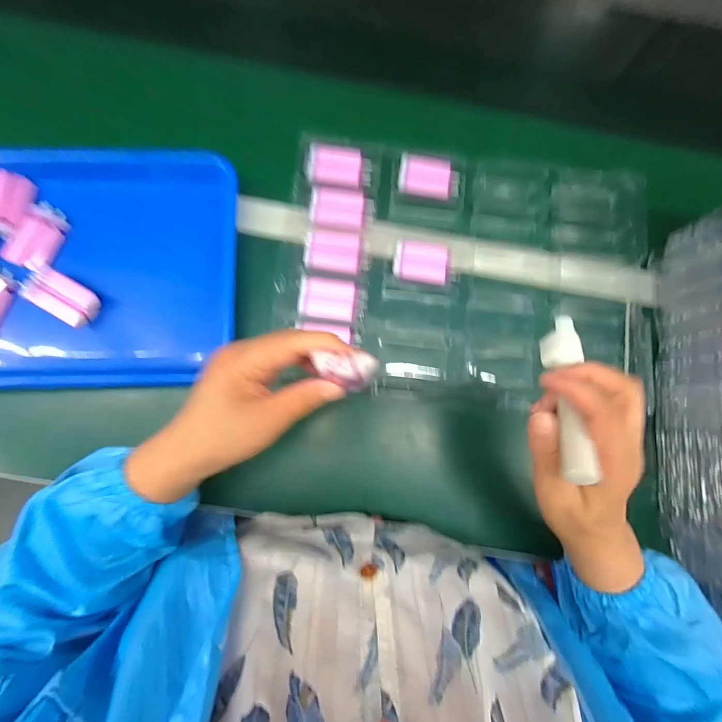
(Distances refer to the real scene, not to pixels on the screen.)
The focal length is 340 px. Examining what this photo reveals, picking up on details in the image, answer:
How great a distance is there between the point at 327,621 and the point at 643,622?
0.230 meters

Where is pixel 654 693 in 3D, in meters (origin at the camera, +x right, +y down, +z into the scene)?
(0.211, 0.238, 0.247)

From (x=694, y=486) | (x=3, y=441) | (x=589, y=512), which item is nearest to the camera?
(x=589, y=512)

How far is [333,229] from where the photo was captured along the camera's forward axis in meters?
0.382

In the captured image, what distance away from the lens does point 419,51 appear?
762 millimetres

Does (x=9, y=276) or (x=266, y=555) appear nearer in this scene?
(x=266, y=555)

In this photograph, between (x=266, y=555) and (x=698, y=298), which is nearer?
(x=266, y=555)

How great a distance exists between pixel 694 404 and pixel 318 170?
1.526 feet

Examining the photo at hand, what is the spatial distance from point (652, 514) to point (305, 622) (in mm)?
391

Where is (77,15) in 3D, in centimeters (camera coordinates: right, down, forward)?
(-123.5, -150.6, 150.1)

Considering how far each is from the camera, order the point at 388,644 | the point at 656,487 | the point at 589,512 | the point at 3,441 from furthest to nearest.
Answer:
the point at 3,441 → the point at 656,487 → the point at 589,512 → the point at 388,644

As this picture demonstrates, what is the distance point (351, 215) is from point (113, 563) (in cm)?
37.7

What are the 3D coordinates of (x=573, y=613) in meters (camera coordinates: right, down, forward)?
(0.179, 0.213, 0.291)

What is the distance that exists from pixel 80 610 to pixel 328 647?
0.174 meters

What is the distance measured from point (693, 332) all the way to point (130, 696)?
1.750 feet

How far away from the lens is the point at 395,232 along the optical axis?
39.5 centimetres

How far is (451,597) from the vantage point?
0.752 feet

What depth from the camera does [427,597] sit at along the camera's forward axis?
231mm

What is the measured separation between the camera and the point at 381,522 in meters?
0.308

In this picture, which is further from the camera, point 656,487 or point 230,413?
point 656,487

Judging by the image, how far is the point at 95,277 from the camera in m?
0.372

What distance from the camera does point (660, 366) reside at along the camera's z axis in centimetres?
39.1

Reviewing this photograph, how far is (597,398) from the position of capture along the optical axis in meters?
0.228
